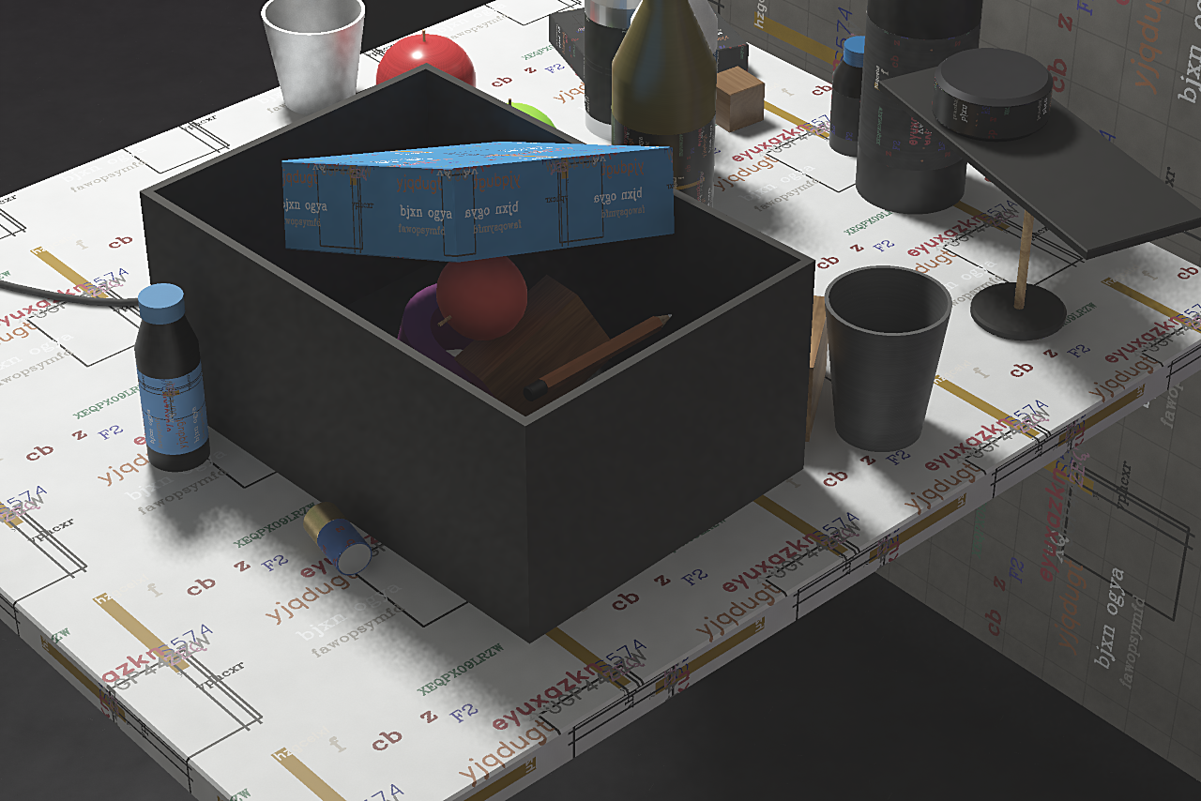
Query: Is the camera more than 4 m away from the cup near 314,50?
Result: No
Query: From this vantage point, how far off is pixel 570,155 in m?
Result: 1.68 m
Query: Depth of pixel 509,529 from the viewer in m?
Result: 1.59 m
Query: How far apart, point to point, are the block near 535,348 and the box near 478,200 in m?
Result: 0.12 m
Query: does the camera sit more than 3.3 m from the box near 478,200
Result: No
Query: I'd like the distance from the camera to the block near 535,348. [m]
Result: 1.68 m
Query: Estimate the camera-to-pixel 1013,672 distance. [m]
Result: 2.52 m
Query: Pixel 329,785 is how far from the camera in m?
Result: 1.52 m
